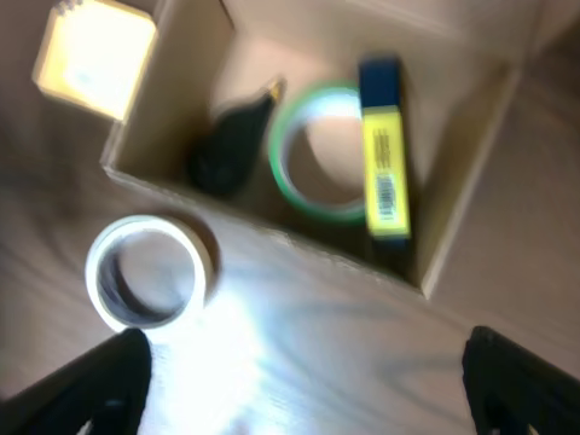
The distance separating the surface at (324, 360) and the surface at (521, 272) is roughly 0.168 meters.
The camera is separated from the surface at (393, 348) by 0.305 meters.
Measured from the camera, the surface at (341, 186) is 0.304 meters away.
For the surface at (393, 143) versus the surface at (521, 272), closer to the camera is the surface at (393, 143).
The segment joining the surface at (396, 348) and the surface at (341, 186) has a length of 0.134 meters.
